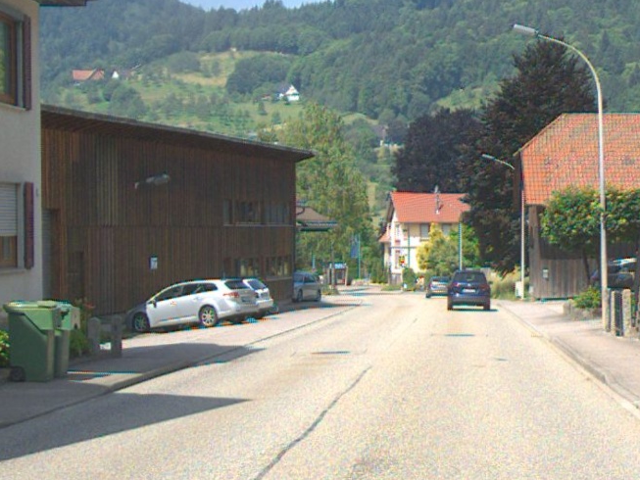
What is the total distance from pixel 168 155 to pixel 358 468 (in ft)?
164

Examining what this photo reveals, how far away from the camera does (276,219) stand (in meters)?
75.3

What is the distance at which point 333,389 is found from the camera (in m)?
20.7

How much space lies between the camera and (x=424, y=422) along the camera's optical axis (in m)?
16.4

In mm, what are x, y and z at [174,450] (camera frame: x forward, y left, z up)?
(14088, 1273, -1766)

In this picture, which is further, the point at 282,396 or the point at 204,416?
the point at 282,396

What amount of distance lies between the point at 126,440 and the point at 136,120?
41426 mm

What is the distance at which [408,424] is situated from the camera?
52.7 feet

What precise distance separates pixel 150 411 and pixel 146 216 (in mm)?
41341

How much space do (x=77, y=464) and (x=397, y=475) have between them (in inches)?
111

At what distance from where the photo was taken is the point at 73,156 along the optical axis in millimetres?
53566

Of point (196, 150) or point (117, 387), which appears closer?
point (117, 387)

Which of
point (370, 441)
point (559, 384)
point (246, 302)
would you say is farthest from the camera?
point (246, 302)

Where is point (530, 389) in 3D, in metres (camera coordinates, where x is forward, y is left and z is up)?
(21.25, -2.85, -1.93)

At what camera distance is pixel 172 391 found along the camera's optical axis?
22.0 metres

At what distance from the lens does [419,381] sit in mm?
22551

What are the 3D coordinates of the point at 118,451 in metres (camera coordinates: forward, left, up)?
(14.18, 1.78, -1.78)

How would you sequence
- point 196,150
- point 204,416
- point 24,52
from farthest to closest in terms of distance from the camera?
1. point 196,150
2. point 24,52
3. point 204,416

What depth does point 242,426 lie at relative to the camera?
1596 cm

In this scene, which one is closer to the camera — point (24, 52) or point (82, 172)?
point (24, 52)

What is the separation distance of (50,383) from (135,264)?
36054mm

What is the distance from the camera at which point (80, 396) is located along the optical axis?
21.2m

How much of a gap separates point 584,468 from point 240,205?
58129mm
